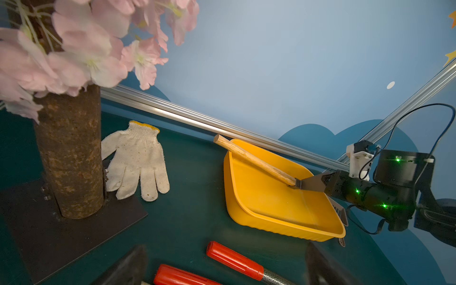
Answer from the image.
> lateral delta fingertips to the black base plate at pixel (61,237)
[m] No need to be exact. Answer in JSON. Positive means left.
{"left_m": 0.22}
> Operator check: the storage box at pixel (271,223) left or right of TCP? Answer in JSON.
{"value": "right"}
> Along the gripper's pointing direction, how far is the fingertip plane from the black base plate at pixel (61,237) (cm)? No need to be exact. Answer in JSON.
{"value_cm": 8}
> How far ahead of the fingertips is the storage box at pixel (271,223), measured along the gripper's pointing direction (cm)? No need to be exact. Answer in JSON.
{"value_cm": 18}
